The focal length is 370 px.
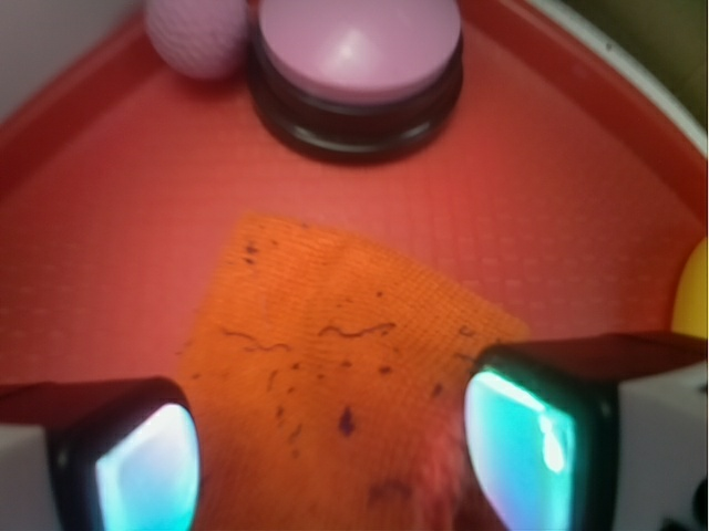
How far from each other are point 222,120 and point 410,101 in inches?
2.99

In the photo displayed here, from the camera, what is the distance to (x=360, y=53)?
4.56 inches

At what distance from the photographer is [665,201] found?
14.6cm

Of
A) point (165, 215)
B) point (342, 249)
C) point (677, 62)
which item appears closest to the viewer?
point (342, 249)

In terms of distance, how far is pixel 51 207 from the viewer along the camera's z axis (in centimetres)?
13.5

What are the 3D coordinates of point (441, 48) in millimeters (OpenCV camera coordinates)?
(35, -75, 119)

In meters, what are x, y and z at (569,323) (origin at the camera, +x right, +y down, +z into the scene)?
(0.086, 0.020, 0.131)

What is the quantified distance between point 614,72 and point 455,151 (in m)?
0.080

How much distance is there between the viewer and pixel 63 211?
135 millimetres

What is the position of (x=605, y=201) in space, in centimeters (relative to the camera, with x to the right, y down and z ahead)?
(11.1, -2.9, 14.5)

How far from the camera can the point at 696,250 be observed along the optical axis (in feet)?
0.435

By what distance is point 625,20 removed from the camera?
0.560ft

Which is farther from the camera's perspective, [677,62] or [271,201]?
[677,62]

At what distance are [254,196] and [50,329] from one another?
8.8 cm

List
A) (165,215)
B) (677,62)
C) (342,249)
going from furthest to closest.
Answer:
1. (677,62)
2. (165,215)
3. (342,249)

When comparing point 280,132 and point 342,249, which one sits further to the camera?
point 280,132

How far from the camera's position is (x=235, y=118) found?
14.8 centimetres

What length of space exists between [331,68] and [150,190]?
8.2 cm

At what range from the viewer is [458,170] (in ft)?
0.476

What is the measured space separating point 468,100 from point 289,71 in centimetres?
8.1

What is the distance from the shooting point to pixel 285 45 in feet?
0.381

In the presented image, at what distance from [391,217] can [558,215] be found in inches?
2.68

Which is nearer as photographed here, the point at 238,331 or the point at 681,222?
the point at 238,331
